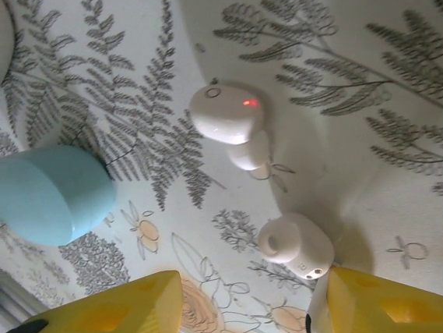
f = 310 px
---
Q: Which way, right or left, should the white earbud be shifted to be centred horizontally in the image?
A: left
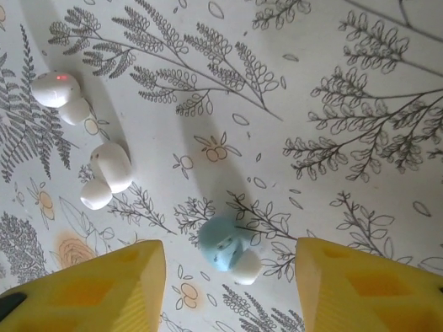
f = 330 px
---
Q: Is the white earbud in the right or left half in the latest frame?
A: left
